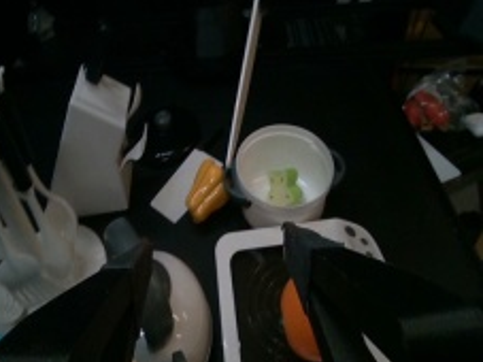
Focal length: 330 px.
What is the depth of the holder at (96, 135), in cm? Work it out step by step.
Real span ≈ 10.1 cm
Opposite edges: (60, 136), (139, 155)
Apparent span = sqrt((139 - 60)^2 + (155 - 136)^2) = 81 px
Distance from the camera = focal length * real span / apparent span = 330 * 10.1 / 81 = 41.1 cm
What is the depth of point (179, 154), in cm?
56.1
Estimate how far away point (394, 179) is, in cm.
49.7
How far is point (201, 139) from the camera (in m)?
0.585
